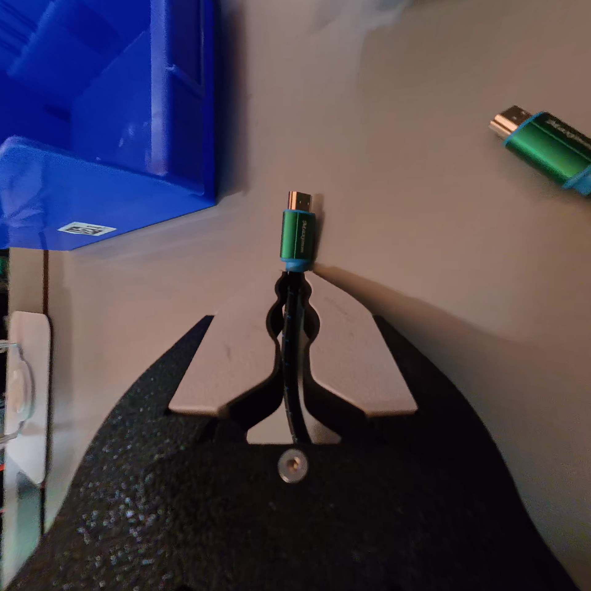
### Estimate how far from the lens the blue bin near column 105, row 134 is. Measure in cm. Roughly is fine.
27 cm

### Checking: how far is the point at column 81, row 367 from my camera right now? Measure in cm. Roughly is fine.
29 cm

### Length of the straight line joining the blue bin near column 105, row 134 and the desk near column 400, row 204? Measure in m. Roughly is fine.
0.32 m

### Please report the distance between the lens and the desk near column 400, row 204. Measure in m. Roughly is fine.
0.12 m

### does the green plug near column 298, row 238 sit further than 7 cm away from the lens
Yes

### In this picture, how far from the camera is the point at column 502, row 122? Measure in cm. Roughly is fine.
10 cm

